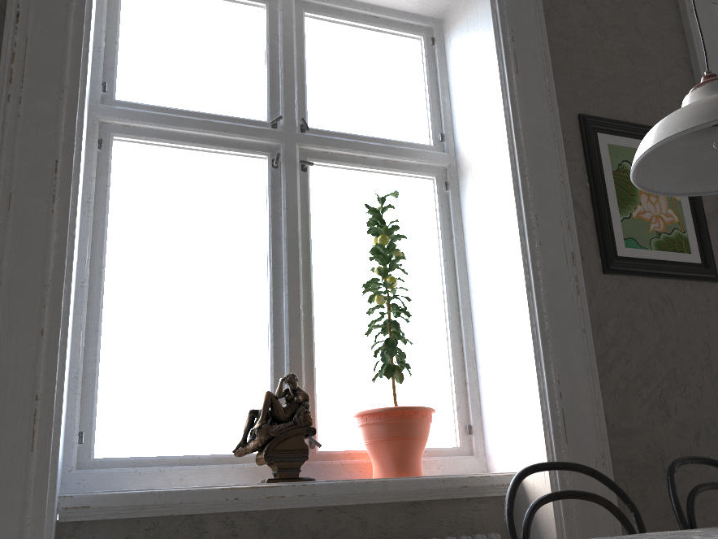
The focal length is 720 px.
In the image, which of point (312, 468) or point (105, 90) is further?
point (105, 90)

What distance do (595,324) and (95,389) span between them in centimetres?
159

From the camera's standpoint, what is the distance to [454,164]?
9.28ft

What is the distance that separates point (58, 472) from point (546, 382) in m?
1.38

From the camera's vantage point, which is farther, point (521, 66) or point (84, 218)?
point (521, 66)

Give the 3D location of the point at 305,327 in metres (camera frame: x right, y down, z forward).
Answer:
(-0.18, 0.19, 2.43)

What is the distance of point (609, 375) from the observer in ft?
7.60

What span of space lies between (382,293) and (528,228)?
53 centimetres

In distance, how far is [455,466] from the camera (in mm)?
2425

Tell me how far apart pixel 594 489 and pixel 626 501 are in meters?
0.22

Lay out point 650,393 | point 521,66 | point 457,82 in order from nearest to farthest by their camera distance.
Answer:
point 650,393 → point 521,66 → point 457,82

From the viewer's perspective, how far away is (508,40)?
2.60 m

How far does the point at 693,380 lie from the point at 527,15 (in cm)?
144

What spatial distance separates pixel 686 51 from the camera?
2973mm

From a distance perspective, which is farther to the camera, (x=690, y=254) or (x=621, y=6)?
(x=621, y=6)

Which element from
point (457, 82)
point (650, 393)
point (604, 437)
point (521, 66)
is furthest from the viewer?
point (457, 82)

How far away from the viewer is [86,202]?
228cm

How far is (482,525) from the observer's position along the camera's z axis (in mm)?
2229

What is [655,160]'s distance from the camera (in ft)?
5.15

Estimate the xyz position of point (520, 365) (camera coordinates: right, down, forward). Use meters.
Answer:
(0.52, 0.31, 2.31)

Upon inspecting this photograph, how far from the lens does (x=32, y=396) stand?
169 cm

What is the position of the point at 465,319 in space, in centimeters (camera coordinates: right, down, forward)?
(39, 18, 262)

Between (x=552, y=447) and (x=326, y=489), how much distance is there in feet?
2.26
